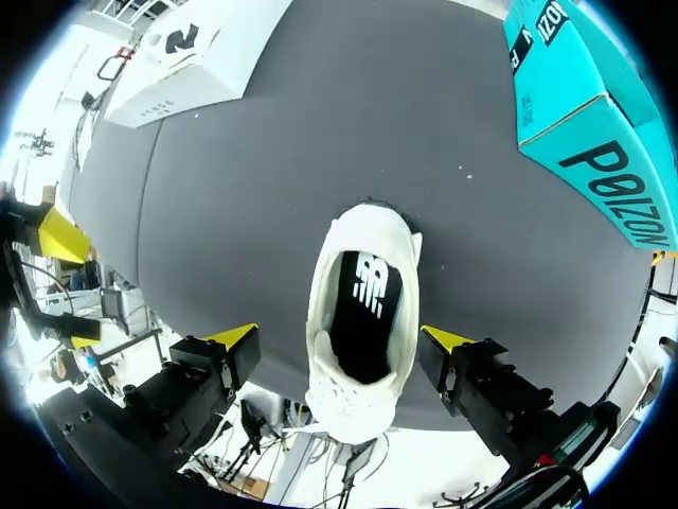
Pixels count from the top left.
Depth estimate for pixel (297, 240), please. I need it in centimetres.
24.6
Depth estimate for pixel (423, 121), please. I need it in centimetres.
20.5
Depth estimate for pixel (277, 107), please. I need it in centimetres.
23.4
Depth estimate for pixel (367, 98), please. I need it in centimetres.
21.3
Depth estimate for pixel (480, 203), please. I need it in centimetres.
20.4
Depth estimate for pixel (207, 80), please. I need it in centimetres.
18.1
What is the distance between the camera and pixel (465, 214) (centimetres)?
20.8
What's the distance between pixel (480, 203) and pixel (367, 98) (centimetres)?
17.2
